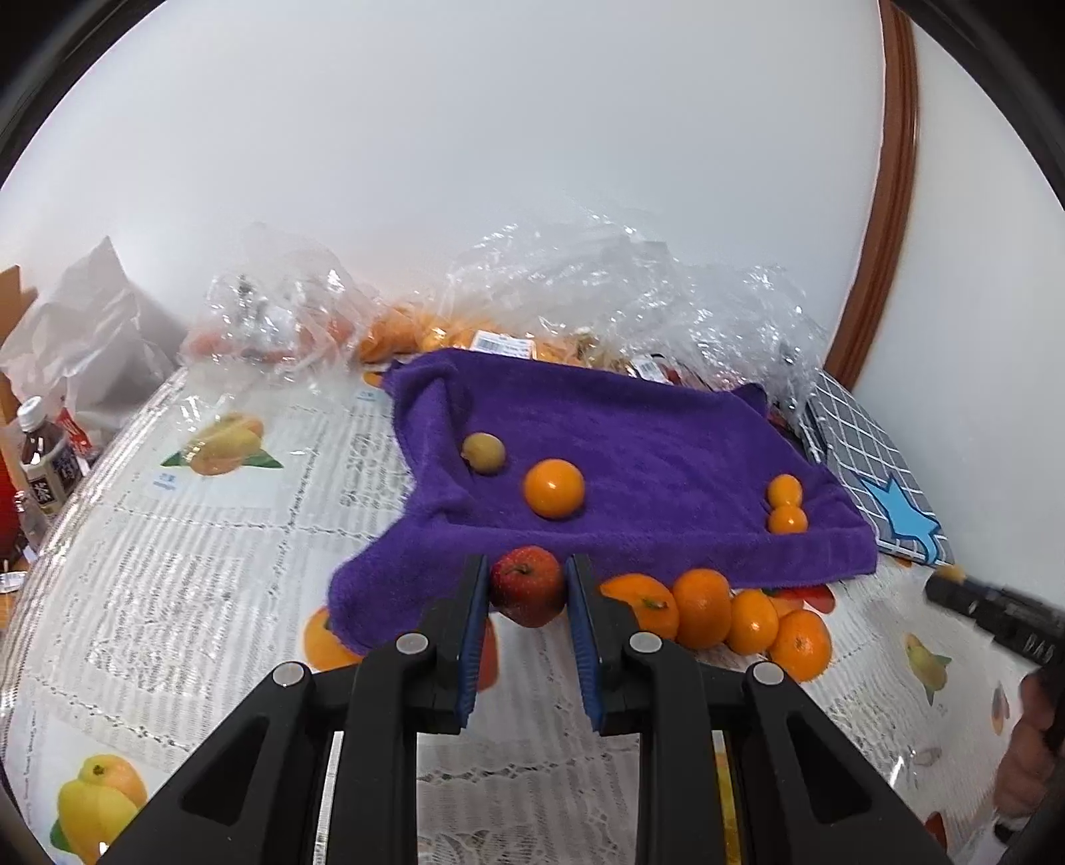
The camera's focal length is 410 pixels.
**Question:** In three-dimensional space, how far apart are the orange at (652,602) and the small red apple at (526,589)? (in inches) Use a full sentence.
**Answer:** The orange at (652,602) and the small red apple at (526,589) sit about 3.0 inches from each other.

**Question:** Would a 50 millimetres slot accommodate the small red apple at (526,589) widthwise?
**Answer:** yes

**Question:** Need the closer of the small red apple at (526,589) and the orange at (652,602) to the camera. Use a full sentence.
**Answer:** When the small red apple at (526,589) and the orange at (652,602) are compared by distance to the camera, the closer is the small red apple.

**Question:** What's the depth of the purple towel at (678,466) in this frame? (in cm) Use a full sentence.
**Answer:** The purple towel at (678,466) sits 31.8 centimetres from the camera.

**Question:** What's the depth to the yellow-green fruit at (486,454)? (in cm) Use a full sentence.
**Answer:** The yellow-green fruit at (486,454) lies at roughly 24.4 centimetres from the camera.

